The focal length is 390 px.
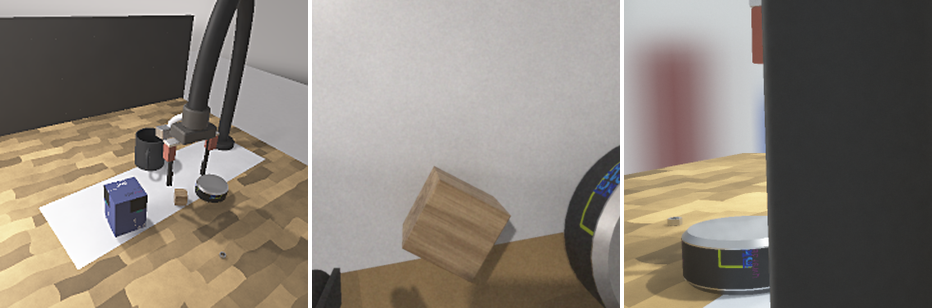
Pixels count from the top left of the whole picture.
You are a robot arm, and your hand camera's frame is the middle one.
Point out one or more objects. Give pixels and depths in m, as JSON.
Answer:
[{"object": "cube", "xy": [453, 224], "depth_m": 0.146}]

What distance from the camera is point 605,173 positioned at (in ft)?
0.54

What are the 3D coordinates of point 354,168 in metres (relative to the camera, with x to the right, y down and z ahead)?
(-0.050, 0.006, 0.167)

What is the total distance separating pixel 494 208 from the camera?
148 millimetres

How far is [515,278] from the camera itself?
18.6 centimetres

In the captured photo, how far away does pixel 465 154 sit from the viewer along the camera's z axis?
174mm

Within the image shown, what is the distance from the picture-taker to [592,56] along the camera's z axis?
0.18 m

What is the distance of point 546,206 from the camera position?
0.601 ft

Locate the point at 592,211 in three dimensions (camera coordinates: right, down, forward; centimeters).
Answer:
(4.8, 2.3, 16.0)

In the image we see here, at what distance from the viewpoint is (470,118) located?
6.78 inches

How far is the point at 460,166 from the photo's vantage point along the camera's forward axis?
0.573 ft
